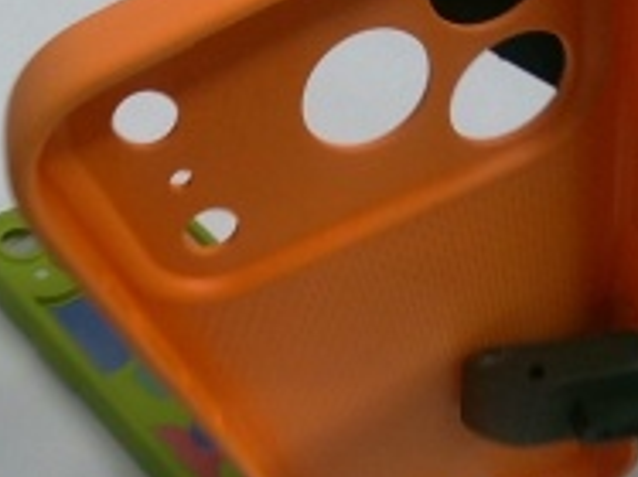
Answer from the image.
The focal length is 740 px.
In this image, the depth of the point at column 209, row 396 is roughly 114 millimeters.
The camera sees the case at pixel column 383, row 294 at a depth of 116 millimeters.
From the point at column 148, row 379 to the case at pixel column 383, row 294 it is 122 millimeters.
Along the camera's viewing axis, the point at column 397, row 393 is 135 millimeters out.
